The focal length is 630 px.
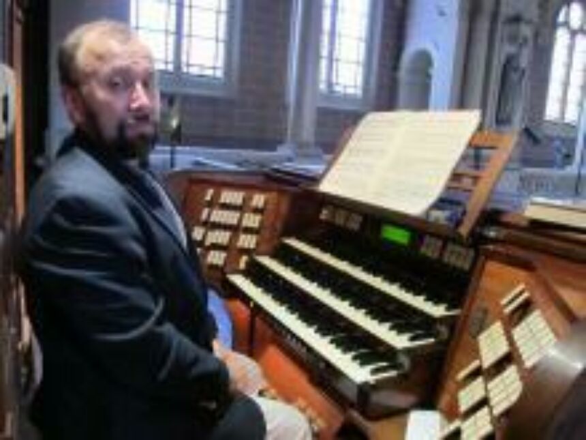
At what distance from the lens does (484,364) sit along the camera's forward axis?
4.49 feet

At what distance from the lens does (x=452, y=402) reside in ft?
5.33

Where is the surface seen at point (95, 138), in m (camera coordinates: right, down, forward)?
(-0.42, -0.17, 1.35)

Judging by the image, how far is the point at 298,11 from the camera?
668 centimetres

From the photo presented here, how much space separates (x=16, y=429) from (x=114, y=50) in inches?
34.8

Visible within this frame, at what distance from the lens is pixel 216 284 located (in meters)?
2.71

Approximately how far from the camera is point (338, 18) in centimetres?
998

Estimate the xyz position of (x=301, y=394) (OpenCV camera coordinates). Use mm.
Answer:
(28, 569, 2068)

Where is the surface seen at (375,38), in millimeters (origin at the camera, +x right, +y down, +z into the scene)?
(1342, -2962, 10359)

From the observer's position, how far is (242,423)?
143 centimetres

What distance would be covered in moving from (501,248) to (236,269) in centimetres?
128

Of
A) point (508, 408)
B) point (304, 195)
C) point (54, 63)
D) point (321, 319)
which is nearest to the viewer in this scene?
point (508, 408)

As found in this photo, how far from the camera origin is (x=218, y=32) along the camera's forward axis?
9219 millimetres

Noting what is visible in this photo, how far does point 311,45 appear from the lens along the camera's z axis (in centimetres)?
665

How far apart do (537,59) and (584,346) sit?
1200 centimetres

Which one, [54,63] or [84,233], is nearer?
[84,233]

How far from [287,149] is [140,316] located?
5.69 meters

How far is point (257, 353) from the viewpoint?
244 cm

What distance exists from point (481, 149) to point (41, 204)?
1.39 meters

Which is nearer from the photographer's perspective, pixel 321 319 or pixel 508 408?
pixel 508 408

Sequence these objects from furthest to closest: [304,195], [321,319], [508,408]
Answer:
[304,195] → [321,319] → [508,408]

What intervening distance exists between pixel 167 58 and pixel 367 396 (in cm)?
791
